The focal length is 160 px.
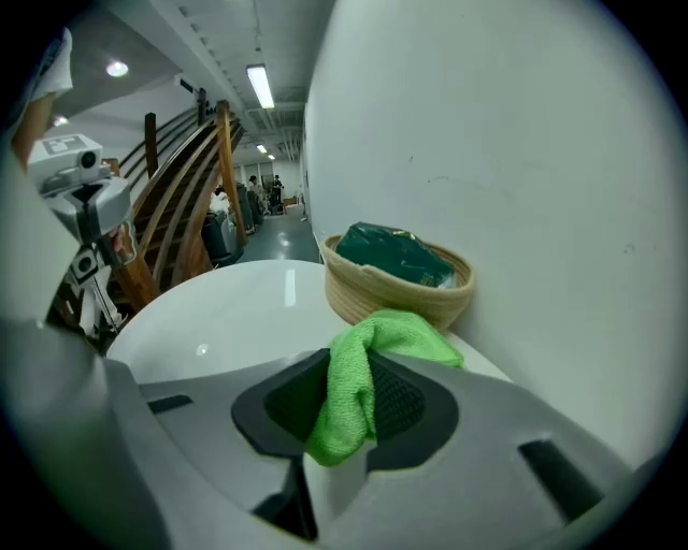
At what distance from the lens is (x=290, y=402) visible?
5.9cm

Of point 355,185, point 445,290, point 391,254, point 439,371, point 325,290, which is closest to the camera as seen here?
point 439,371

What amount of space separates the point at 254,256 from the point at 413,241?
2.534 meters

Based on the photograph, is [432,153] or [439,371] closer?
[439,371]

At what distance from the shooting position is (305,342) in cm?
19.2

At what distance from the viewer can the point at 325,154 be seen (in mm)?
1054

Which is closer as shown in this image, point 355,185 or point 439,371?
point 439,371

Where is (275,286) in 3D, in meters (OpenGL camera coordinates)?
(-0.136, -0.030, -0.296)

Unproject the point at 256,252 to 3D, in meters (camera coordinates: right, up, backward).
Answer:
(-1.416, 0.282, -2.340)

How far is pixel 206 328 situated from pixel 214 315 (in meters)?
0.029

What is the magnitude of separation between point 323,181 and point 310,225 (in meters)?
2.358

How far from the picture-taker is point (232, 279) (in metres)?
0.315

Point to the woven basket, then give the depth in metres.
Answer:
(395, 284), 0.153 metres

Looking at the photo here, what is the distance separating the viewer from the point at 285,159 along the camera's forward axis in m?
3.840

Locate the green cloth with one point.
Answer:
(354, 381)

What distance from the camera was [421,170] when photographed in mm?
242

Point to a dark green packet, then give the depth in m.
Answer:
[392,257], 0.194 m

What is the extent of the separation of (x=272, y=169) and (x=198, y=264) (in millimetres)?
3761

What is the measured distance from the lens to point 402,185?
0.304 meters

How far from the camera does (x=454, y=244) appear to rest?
21.2 cm
